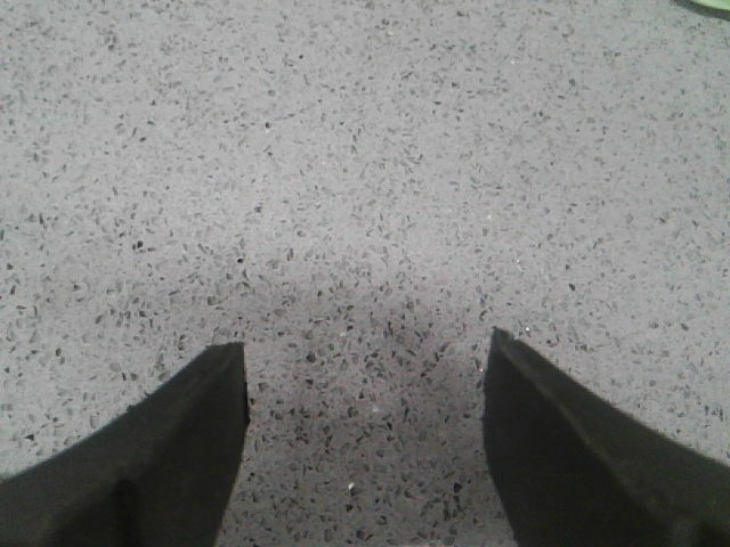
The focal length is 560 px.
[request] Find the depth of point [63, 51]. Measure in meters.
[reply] 0.205 metres
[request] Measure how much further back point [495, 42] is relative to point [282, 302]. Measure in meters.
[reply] 0.044 metres
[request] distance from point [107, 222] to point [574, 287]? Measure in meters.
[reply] 0.160 metres
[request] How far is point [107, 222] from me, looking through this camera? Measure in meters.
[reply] 0.186 metres
